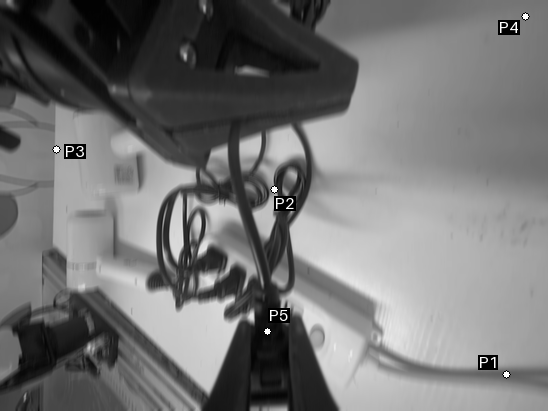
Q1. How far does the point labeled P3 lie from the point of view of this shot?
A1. Around 51.2 centimetres.

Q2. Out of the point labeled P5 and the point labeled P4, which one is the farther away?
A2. The point labeled P4.

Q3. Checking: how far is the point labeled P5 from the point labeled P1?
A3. Around 18.5 centimetres.

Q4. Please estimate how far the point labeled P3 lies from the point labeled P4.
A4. Around 75.6 centimetres.

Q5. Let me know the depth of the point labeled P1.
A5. Around 16.3 centimetres.

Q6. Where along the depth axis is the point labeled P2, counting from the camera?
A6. Around 23.8 centimetres.

